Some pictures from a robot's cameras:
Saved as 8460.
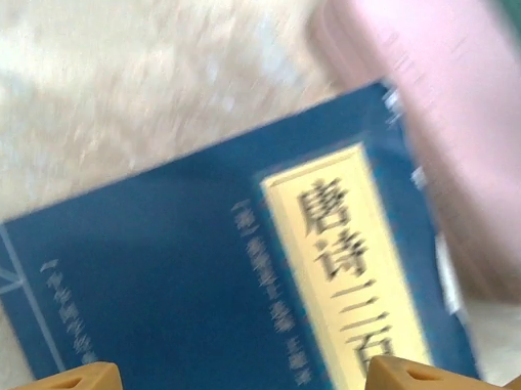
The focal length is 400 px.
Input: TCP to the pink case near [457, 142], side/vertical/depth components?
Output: 3.2 in right, 1.4 in up and 3.3 in forward, gripper frame.
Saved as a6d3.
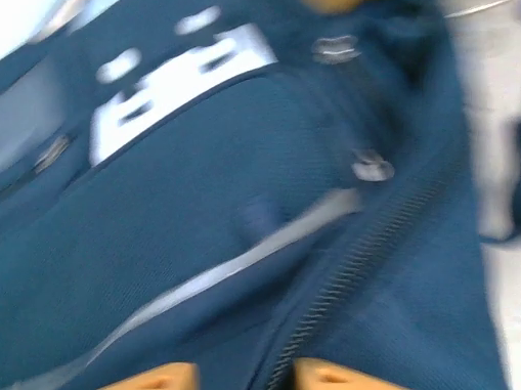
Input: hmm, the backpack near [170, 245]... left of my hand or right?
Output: Pretty sure it's left.
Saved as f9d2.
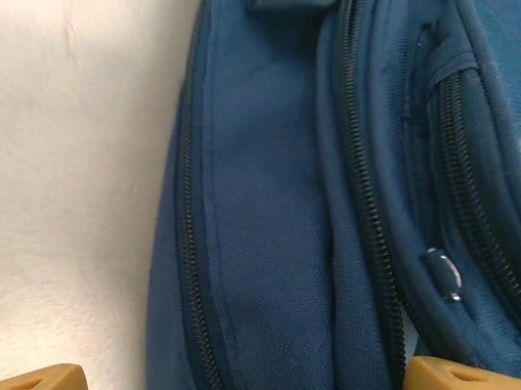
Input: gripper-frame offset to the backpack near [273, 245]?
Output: You'd move 0.3 in right, 0.8 in up and 1.2 in forward.
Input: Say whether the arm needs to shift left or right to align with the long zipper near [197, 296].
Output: The answer is left.
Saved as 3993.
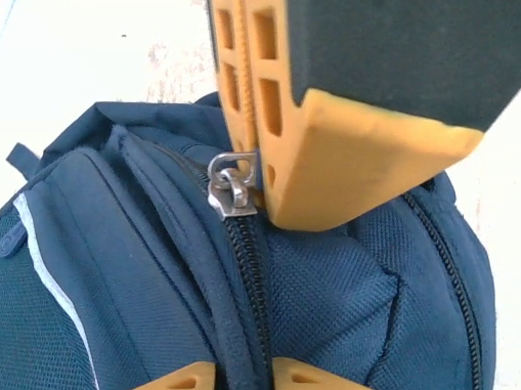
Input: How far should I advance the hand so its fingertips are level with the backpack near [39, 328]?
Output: 1.9 in from the fingertips.
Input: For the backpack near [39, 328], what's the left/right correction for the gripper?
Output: 3.0 in left.
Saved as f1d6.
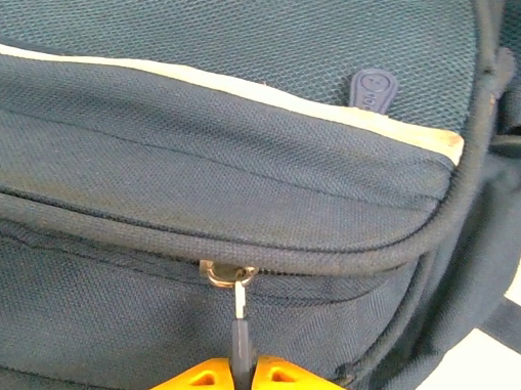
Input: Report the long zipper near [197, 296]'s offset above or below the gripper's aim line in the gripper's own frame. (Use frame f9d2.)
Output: About 0.3 in up.
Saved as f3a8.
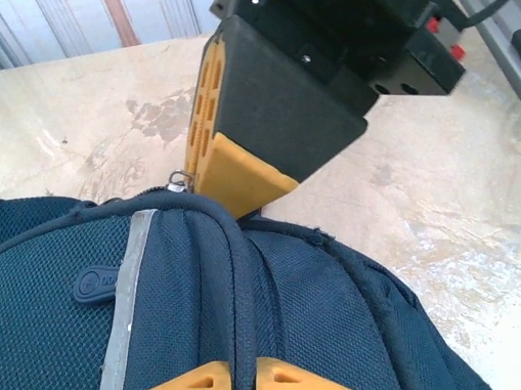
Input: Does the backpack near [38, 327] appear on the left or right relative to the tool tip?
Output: Confirmed: left.
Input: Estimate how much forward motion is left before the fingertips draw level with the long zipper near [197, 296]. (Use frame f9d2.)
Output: About 1.0 in, forward only.
